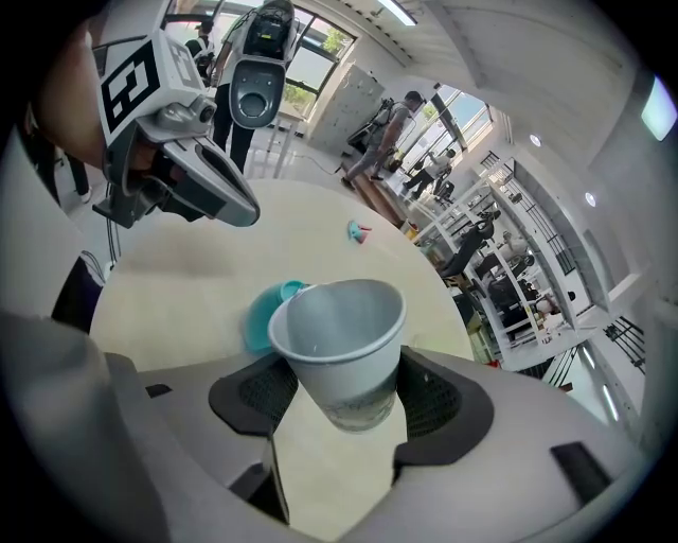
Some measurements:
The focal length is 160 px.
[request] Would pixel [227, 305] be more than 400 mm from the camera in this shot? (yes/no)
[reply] no
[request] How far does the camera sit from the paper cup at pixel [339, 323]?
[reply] approx. 103 mm
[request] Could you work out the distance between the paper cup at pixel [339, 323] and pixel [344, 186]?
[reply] approx. 2922 mm
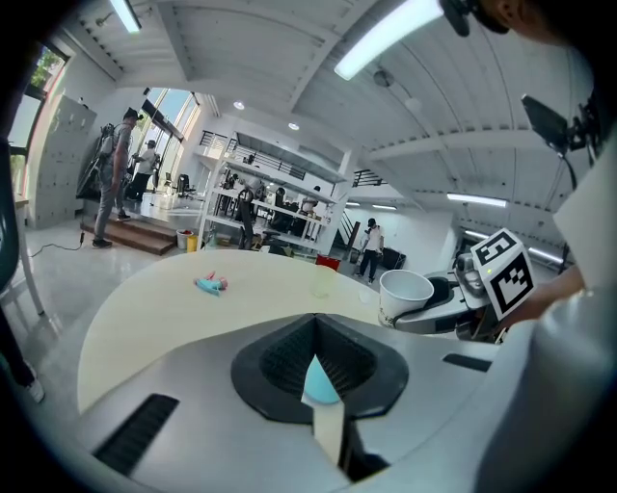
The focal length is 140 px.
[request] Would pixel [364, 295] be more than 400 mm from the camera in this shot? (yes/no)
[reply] yes
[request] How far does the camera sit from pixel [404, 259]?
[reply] approx. 4639 mm
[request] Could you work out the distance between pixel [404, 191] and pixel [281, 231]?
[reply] approx. 3502 mm
